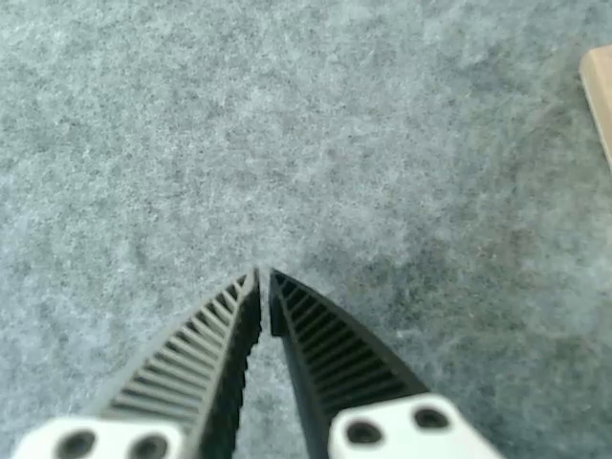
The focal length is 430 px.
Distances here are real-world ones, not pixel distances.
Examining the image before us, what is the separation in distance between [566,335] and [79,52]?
198 millimetres

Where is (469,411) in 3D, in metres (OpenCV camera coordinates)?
(0.055, 0.059, 0.138)

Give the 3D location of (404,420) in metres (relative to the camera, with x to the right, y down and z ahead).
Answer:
(0.017, 0.031, 0.070)

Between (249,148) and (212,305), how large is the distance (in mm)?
66

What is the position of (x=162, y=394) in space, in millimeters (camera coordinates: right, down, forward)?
(-25, 32, 82)

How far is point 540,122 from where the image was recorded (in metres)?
0.145

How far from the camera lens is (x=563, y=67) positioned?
5.73 inches

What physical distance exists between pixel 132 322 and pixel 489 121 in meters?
0.141

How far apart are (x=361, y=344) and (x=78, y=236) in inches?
4.58

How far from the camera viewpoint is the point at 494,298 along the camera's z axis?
141 millimetres

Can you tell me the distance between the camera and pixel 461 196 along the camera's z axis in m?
0.146

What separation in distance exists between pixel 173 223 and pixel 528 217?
0.120m

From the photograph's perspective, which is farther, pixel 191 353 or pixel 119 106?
pixel 119 106

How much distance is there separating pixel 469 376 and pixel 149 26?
0.168 m

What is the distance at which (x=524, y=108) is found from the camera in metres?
0.146

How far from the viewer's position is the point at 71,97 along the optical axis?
0.166 metres

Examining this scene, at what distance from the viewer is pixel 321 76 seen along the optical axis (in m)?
0.156

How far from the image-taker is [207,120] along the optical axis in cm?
15.9

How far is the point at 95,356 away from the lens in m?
0.154

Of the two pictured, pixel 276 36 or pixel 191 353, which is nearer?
pixel 191 353
